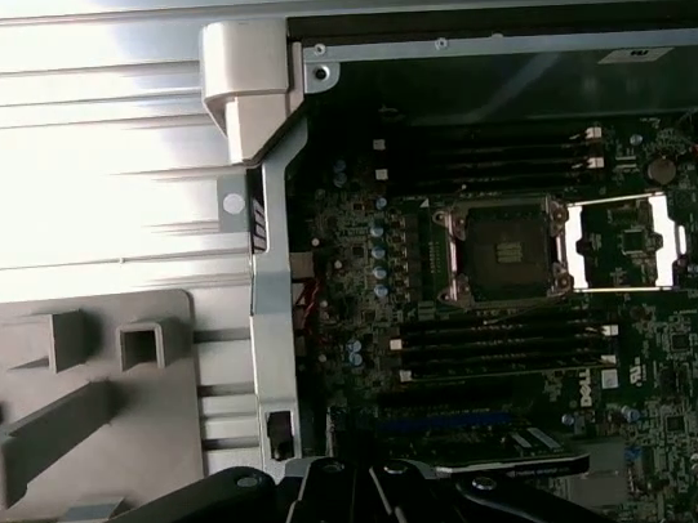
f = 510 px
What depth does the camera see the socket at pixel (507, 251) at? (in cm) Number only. 36.4
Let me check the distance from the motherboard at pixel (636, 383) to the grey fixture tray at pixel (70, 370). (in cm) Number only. 40.6
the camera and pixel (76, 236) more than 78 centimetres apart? No.
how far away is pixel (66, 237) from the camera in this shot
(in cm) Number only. 36.1
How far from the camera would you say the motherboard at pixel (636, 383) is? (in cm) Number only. 37.3
